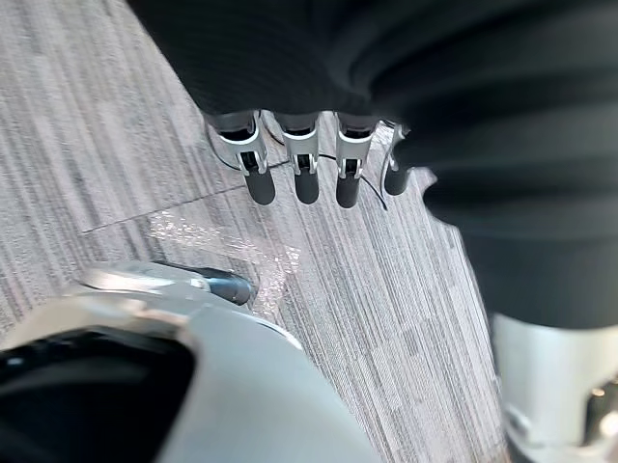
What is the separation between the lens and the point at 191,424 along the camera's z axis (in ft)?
0.297

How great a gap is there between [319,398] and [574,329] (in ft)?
0.306

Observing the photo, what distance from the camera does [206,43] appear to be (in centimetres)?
6.3

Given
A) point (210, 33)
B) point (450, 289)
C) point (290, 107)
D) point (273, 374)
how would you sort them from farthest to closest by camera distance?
point (450, 289)
point (273, 374)
point (290, 107)
point (210, 33)

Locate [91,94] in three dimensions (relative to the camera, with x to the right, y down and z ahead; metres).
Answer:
(-0.386, -0.251, 0.498)

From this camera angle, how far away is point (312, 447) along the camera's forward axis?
0.093 meters

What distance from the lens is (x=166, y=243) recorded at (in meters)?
0.544

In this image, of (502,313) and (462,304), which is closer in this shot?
(502,313)

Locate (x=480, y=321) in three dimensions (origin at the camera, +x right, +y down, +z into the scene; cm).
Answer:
(40.8, 20.3, 73.0)

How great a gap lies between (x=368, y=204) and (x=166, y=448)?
59.8 cm

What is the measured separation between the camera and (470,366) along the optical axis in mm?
731

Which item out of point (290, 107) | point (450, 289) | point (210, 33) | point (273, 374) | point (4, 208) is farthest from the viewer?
point (450, 289)

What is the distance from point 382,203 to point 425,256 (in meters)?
0.164

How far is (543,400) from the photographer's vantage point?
0.065 m

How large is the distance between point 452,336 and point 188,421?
0.744 m

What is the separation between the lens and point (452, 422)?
729mm

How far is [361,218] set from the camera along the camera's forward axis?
0.642m

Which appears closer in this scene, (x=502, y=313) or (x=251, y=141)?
(x=502, y=313)

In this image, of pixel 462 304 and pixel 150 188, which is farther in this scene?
pixel 462 304

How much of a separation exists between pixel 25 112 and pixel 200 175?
28.6 centimetres

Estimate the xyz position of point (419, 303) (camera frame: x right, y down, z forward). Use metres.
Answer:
(0.241, 0.148, 0.686)

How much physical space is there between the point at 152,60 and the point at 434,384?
90.1 centimetres

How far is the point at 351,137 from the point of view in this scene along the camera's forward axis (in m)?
0.142
